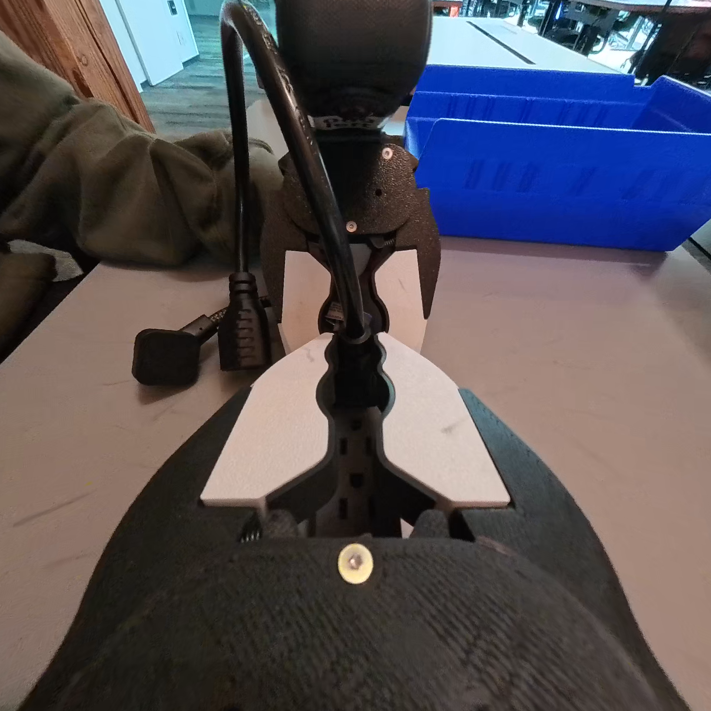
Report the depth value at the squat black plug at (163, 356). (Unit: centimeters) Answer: 18.0 cm
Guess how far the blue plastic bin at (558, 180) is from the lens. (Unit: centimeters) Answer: 26.0 cm
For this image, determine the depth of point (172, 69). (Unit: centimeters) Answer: 356.1 cm
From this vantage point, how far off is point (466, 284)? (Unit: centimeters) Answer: 27.1 cm
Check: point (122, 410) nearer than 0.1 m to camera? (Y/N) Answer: N
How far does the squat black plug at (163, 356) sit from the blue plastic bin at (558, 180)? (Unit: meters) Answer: 0.339 m
